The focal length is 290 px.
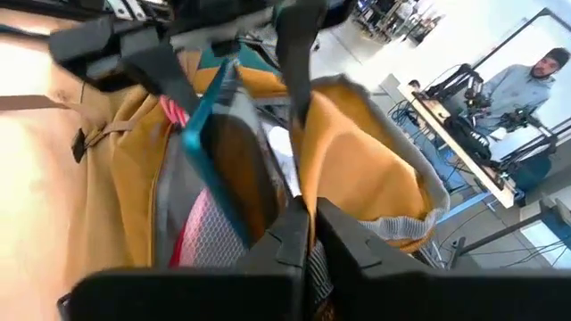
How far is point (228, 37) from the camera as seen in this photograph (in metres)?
0.201

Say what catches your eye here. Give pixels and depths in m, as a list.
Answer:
- person [526,80]: 2.609 m

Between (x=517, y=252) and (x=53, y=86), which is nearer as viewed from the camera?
(x=53, y=86)

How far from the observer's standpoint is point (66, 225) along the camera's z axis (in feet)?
0.852

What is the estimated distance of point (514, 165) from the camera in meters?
2.905

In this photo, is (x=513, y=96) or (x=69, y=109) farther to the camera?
(x=513, y=96)

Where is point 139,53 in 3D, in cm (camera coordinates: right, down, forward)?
(-8.1, -5.9, 16.0)

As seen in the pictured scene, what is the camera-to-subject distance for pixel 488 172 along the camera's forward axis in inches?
97.35

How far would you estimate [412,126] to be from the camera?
3.115 metres

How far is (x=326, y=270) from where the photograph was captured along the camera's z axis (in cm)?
8.3

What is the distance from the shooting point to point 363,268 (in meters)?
0.059

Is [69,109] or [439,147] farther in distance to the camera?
[439,147]

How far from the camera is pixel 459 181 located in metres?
2.779

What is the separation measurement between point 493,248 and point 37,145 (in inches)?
144.78

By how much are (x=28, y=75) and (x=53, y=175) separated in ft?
0.455

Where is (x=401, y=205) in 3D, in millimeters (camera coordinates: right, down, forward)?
(54, 21, 134)

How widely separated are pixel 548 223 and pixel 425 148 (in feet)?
3.739

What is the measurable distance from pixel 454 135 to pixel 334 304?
9.678ft
